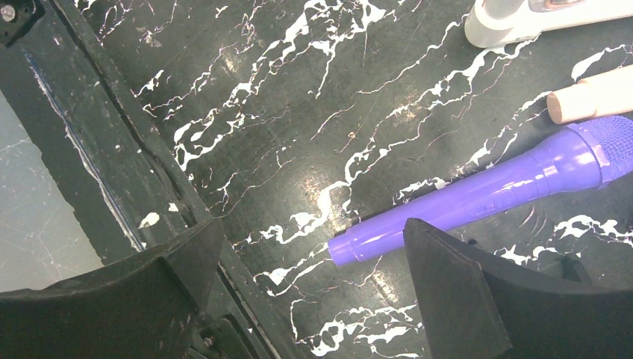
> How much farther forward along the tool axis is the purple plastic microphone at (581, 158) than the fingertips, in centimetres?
6.6 cm
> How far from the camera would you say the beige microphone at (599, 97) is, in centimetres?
22.6 cm
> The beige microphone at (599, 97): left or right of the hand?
right
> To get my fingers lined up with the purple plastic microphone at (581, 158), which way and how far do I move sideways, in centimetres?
right by 18.0 cm
